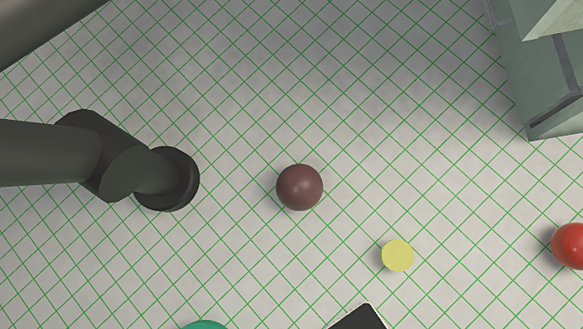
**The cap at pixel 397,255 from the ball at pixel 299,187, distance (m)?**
0.17

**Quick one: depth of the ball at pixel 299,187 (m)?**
0.55

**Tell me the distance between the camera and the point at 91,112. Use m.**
0.47

